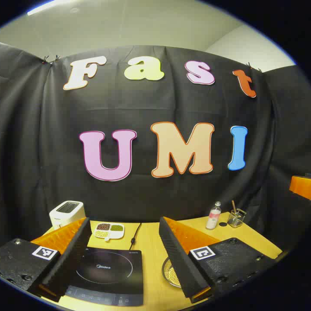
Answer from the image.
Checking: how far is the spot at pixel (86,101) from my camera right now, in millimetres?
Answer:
619
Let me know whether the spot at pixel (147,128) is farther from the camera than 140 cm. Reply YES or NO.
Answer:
NO
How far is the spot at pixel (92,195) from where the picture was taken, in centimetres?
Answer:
66
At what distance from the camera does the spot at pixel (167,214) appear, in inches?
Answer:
28
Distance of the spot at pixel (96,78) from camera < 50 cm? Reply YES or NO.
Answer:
NO
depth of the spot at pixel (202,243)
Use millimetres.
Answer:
86
